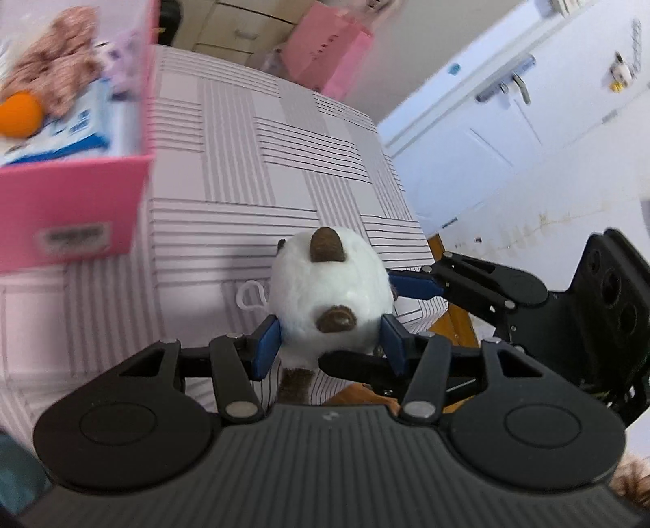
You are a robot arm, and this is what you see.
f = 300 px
[INFO] farther item, the pink box at (77,211) vs the white door at (508,134): white door
[INFO] camera depth of the spot at (373,134) (cm): 53
[INFO] measured depth of the white plush toy at (331,291) (cm): 15
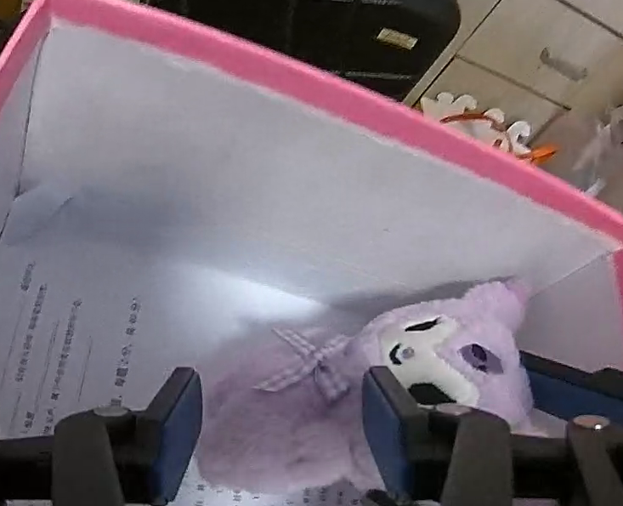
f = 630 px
[INFO] farther item, the purple plush at (314,434) vs the spot at (509,95): spot at (509,95)
[INFO] camera depth of the pink box at (116,16) (cm): 14
[INFO] measured depth of the spot at (332,42) (cm): 71
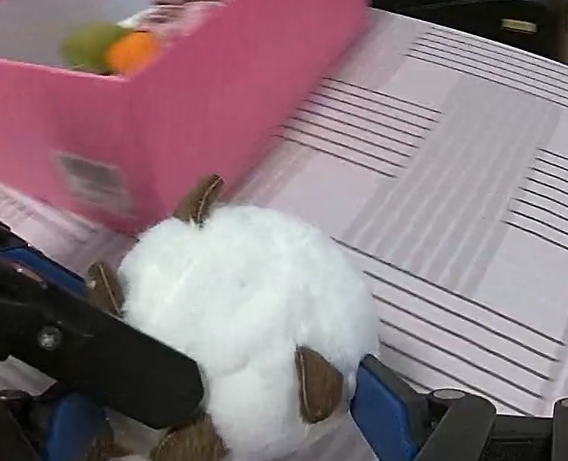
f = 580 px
[INFO] farther item, the pink box at (172,102) vs the white plush toy at (247,333): pink box
[INFO] camera depth of the spot at (425,250) (cm): 30
[INFO] measured depth of the spot at (529,318) (cm): 26
